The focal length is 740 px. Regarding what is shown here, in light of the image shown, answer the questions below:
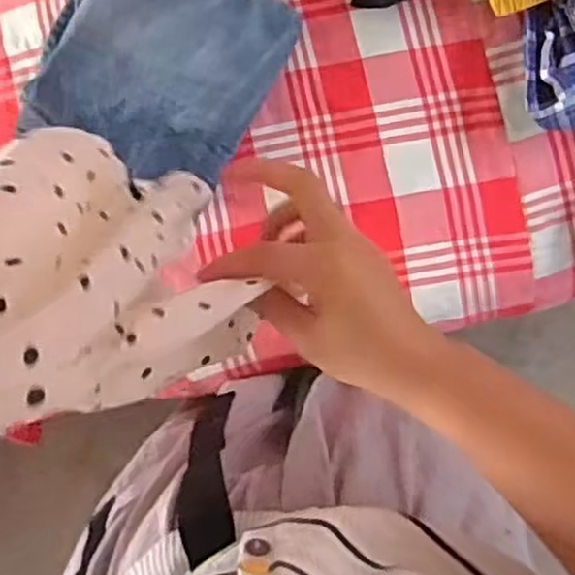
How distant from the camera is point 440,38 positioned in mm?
818

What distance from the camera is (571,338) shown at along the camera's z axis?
1.459 metres

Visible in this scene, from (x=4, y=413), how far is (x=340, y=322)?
20.1cm

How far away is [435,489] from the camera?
1.836 feet

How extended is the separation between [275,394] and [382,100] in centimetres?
37.7

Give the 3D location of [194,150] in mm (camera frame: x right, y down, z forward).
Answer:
(-102, -155, 827)

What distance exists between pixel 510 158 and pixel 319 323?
48.6cm

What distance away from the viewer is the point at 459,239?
0.854m

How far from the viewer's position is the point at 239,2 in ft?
2.580

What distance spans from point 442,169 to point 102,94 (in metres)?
0.396

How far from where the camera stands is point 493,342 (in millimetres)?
1467

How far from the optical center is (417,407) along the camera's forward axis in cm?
42.3

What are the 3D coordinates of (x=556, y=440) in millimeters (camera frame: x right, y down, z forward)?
(142, 78, 403)

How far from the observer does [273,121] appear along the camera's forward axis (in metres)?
0.853

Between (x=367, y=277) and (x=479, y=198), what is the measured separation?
461mm

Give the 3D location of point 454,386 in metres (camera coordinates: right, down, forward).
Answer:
(0.093, 0.051, 0.420)

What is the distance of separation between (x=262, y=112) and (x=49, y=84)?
0.782ft

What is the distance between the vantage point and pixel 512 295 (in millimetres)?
879
